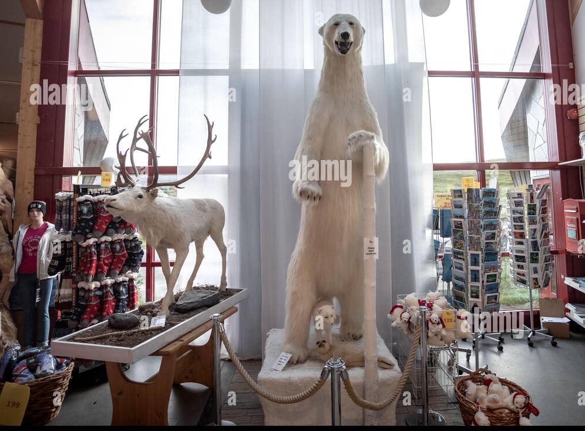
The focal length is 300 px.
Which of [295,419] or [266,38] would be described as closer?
[295,419]

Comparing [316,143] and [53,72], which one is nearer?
[316,143]

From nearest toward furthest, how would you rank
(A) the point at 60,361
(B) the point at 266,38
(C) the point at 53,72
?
(A) the point at 60,361
(B) the point at 266,38
(C) the point at 53,72

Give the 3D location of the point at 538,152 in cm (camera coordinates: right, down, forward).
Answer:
(319, -82, 357)

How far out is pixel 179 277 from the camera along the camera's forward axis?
305 centimetres

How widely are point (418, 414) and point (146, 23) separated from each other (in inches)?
195

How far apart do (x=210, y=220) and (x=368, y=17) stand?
2535mm

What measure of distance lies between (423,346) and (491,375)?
526mm

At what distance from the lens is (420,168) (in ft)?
9.51

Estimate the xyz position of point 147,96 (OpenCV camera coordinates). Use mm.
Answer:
(-1741, -1460, 3787)

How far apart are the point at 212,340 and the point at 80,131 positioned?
9.96ft

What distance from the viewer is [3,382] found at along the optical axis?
2367 millimetres

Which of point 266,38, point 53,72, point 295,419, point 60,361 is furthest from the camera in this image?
point 53,72

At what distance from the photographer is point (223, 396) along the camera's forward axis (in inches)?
99.4

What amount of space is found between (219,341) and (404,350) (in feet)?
5.08

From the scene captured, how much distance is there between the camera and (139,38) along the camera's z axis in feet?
12.6

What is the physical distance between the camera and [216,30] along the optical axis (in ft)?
10.3

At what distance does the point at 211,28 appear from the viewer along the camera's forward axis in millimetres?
3149

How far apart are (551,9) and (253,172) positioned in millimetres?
4226

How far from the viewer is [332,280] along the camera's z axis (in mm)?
2019

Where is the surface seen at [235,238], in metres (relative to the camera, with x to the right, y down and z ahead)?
(-0.55, 0.22, 3.10)

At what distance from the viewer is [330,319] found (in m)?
1.96

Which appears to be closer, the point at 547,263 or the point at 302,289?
the point at 302,289
